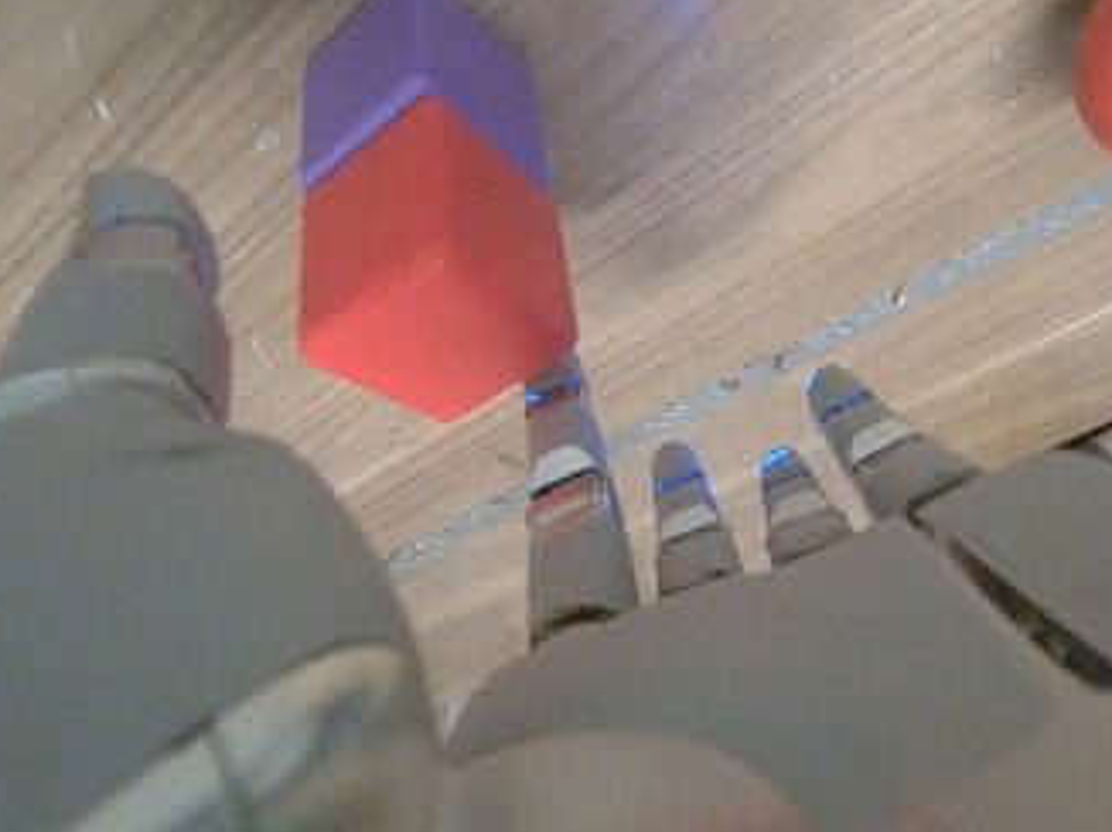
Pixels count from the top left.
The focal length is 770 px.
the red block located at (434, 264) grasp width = 5.6 cm
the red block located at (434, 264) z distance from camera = 13.6 cm
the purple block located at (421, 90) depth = 15.4 cm
